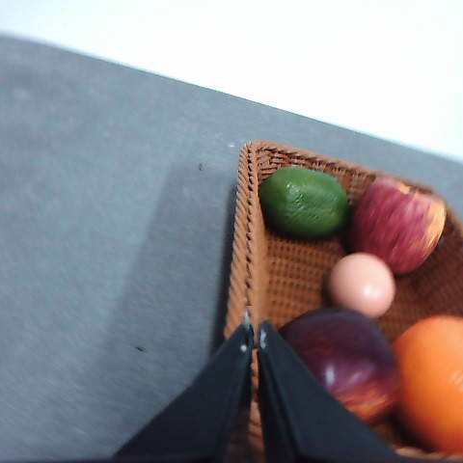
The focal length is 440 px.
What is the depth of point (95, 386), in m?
0.227
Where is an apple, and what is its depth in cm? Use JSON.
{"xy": [398, 222], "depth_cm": 33.9}
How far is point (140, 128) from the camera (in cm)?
50.1
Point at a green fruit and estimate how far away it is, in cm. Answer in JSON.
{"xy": [305, 203], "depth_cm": 34.9}
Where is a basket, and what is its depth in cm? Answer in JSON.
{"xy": [279, 272], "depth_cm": 33.4}
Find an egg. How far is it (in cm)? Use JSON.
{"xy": [360, 284], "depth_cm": 29.1}
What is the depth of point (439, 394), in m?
0.215
